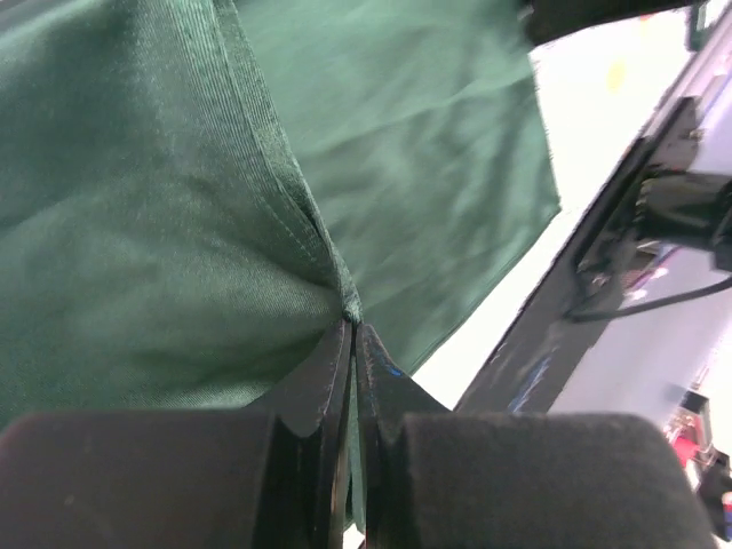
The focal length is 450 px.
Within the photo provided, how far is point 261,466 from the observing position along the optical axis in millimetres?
31

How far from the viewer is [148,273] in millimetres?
163

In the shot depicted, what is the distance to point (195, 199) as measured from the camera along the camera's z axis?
0.520 ft

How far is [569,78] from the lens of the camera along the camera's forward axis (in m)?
0.286

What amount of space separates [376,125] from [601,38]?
0.195 meters

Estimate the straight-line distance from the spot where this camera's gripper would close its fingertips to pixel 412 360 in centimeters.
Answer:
13.0

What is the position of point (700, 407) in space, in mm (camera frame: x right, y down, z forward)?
(533, 200, 687)

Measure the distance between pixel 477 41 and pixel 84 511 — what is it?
25.9cm

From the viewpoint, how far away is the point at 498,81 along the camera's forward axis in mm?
249

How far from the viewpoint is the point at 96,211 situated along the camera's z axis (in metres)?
0.151

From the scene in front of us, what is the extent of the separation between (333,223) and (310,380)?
12.6 cm

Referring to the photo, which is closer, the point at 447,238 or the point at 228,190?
the point at 228,190

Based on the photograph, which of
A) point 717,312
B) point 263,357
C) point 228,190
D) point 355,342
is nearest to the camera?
point 355,342

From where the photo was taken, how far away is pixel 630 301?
1.444 ft

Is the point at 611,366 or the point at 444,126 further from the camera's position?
the point at 611,366

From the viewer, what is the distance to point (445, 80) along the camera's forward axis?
8.94 inches

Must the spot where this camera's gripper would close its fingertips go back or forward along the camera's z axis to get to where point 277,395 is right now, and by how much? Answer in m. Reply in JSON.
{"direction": "back", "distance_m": 0.065}

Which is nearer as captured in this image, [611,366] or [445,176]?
[445,176]

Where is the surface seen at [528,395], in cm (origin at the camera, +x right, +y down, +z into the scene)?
(14.4, 9.8, 37.5)

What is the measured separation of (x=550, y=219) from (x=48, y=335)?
11.88 inches

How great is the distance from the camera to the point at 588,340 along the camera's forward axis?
0.415 metres

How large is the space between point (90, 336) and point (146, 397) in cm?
3.3

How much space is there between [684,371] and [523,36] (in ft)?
1.989

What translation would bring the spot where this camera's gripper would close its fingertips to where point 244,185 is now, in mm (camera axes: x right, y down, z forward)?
(-37, -50, 4)

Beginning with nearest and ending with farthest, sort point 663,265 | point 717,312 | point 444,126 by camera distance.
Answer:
point 444,126 → point 663,265 → point 717,312

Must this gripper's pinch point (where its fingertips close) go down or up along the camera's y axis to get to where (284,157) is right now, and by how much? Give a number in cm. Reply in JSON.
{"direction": "up", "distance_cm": 5.8}

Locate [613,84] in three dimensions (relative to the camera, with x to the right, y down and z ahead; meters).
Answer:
(0.184, -0.139, 0.318)
